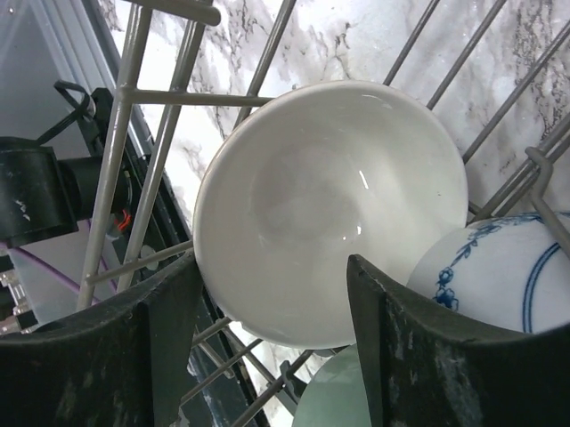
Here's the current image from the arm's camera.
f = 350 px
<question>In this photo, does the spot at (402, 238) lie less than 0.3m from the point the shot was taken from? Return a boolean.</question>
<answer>True</answer>
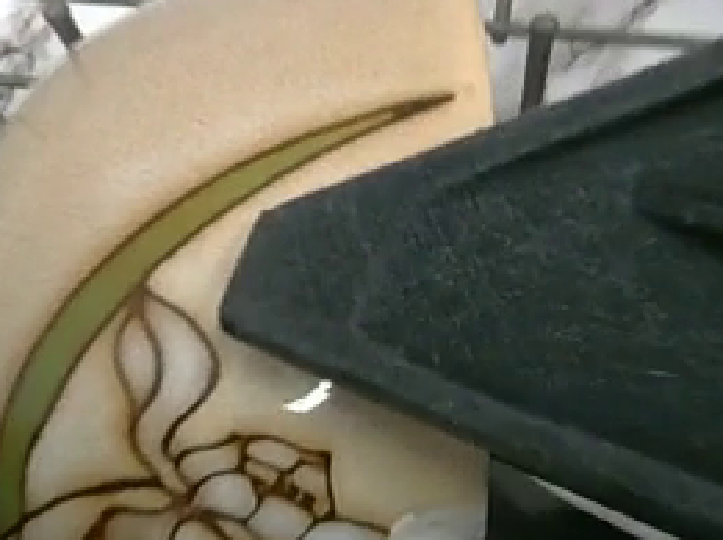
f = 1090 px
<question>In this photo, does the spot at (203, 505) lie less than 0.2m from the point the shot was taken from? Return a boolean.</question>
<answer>True</answer>
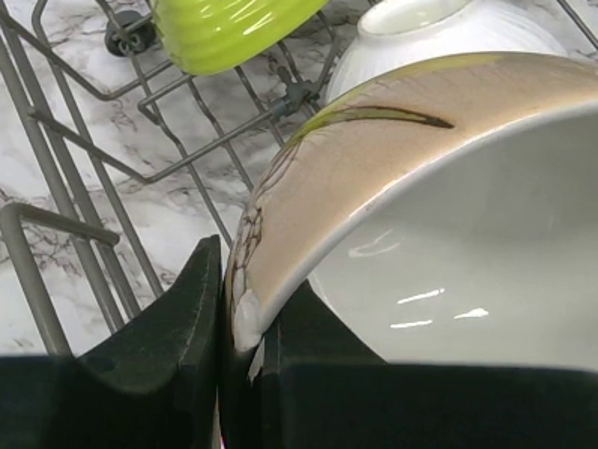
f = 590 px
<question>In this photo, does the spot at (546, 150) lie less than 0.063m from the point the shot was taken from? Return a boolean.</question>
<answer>False</answer>
